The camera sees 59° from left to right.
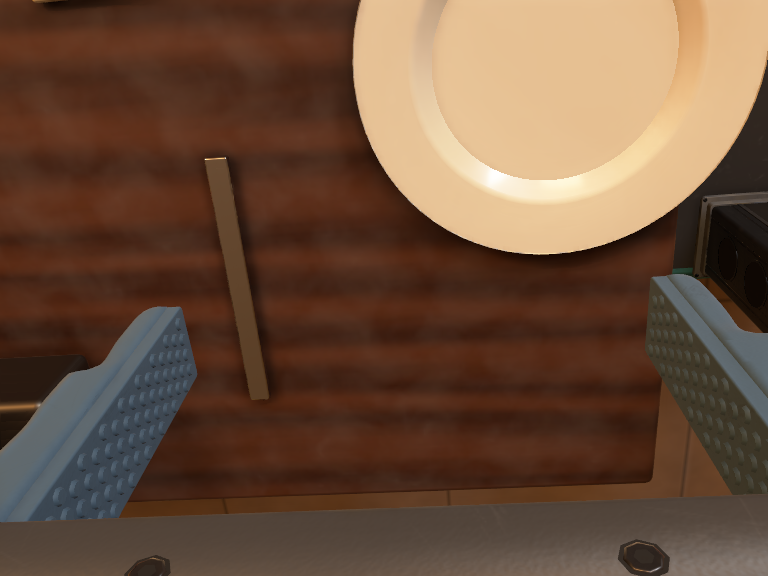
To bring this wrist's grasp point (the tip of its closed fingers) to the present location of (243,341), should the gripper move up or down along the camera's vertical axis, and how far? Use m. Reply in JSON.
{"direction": "down", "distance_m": 0.036}

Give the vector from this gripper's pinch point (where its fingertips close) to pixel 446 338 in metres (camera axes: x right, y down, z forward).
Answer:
(0.046, 0.033, 0.412)

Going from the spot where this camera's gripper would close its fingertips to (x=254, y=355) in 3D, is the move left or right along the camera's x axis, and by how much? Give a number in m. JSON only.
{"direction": "left", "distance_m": 0.119}

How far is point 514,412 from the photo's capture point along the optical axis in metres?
0.603

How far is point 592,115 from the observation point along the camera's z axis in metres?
0.486

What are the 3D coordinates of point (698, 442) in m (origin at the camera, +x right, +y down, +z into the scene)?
(0.711, 0.349, 1.521)

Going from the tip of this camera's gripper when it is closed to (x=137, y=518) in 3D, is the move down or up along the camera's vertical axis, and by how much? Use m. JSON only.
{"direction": "down", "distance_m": 0.017}

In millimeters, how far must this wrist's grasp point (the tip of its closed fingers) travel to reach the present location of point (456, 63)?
358

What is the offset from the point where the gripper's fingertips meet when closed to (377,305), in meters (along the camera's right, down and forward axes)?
(-0.012, 0.005, 0.402)

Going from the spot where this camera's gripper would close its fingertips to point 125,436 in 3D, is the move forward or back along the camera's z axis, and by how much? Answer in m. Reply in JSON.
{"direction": "back", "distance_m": 0.033}

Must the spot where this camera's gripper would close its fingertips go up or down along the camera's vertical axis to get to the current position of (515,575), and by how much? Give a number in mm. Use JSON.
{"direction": "down", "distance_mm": 18}

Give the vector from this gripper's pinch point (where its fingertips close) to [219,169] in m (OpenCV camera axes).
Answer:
(-0.132, -0.100, 0.350)

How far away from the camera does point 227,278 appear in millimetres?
553

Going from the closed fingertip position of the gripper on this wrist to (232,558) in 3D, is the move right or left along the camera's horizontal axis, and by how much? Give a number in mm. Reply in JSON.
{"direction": "left", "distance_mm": 23}

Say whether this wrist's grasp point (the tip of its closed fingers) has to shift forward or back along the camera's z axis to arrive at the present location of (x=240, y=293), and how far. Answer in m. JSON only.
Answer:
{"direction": "forward", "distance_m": 0.394}

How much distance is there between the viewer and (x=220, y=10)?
473mm

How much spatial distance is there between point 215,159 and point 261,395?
213 mm

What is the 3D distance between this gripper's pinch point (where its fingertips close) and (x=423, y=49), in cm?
35.3
